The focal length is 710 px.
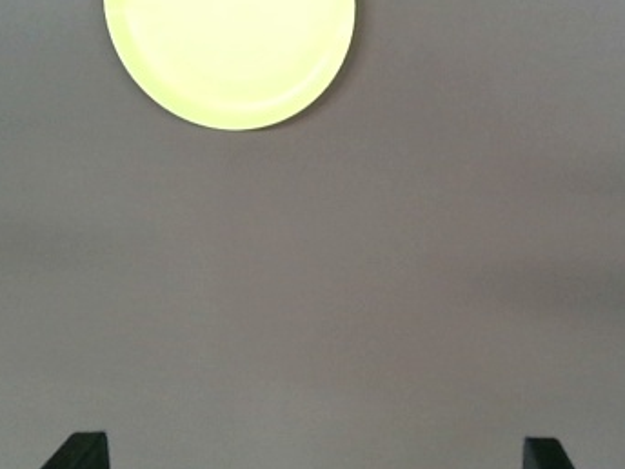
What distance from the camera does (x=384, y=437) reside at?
643 mm

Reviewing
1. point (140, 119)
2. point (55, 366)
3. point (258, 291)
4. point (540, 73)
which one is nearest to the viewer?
point (540, 73)

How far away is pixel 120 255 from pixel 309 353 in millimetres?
181

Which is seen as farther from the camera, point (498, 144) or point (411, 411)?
point (411, 411)

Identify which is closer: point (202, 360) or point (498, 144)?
point (498, 144)

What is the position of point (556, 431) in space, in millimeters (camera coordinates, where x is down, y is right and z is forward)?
(177, 220, 625)

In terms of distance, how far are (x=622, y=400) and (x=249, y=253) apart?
1.154 ft

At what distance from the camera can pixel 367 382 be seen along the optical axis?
2.053 feet

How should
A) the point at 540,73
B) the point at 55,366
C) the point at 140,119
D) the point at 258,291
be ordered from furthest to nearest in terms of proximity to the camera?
the point at 55,366 > the point at 258,291 > the point at 140,119 > the point at 540,73

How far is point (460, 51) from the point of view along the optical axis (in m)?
0.53

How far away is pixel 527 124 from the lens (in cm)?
53.7

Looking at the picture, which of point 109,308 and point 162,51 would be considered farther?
point 109,308

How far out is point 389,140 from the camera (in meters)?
0.55

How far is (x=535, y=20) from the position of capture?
1.677 feet

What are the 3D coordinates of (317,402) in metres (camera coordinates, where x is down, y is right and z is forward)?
(0.149, 0.005, 0.637)

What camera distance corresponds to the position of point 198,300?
2.017 ft

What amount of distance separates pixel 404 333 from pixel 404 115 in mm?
189

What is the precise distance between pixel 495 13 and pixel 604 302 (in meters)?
0.26

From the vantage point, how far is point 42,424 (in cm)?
67.1

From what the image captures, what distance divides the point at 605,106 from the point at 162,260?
1.253ft

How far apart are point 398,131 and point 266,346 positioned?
22.0 cm

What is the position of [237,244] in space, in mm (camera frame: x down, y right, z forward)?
(8, -62, 594)

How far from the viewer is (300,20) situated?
0.52 metres
